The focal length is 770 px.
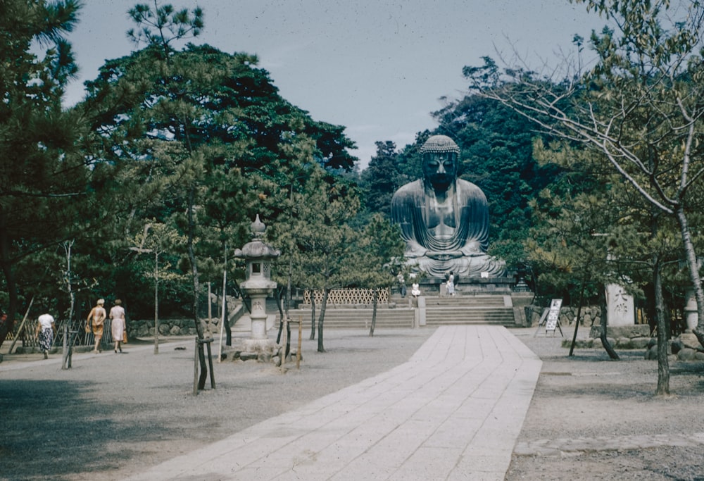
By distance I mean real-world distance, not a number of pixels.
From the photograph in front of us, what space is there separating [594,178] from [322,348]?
26.1 feet

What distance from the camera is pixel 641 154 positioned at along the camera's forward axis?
10.8m

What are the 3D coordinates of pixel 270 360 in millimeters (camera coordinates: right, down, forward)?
(-1662, 2447, 15688)

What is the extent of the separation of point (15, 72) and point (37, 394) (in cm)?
580

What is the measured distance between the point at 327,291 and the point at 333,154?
2111 cm

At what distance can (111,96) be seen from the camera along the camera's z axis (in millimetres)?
7156

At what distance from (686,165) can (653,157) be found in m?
1.77

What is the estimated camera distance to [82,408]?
9.62 metres

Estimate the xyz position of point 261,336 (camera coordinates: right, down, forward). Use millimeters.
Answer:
(-1912, 2024, 16219)

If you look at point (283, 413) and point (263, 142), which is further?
point (263, 142)

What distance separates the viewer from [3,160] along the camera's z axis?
618 cm

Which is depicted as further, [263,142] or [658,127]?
[263,142]

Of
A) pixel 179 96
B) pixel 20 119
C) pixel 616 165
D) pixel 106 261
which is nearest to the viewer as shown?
pixel 20 119

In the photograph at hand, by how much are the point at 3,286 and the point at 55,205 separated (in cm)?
1028

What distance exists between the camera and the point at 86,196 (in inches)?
289

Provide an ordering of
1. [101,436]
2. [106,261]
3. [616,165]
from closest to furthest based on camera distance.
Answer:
[101,436]
[616,165]
[106,261]

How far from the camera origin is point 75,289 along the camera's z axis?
15.4 m

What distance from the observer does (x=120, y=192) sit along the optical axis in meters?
7.45

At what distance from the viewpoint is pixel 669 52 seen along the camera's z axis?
9.02 meters

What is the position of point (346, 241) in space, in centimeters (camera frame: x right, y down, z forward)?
(-15, 3, 1888)

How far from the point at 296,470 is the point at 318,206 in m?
13.1

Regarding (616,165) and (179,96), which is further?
(179,96)

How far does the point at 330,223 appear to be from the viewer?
18.8 meters
